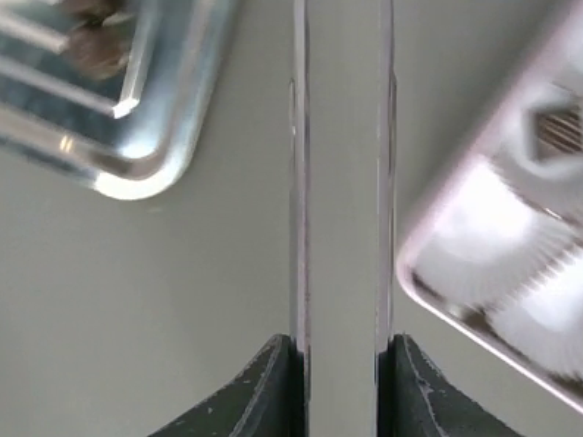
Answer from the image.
From the look of it, point (60,210) is 357mm from the camera.
From the look of it, point (106,330) is 371mm from the camera.
The distance from the camera to point (68,38) is 324mm.
Of point (545,223) and point (163,115), the lower depth value goes to point (545,223).
As the crow flies, point (163,115) to point (545,223) is 210mm.
The depth at point (317,115) is 309mm.
In this image, the depth of point (429,87) is roughly 294mm.
The direct distance between point (429,87) and point (68,38) works out to 191mm.
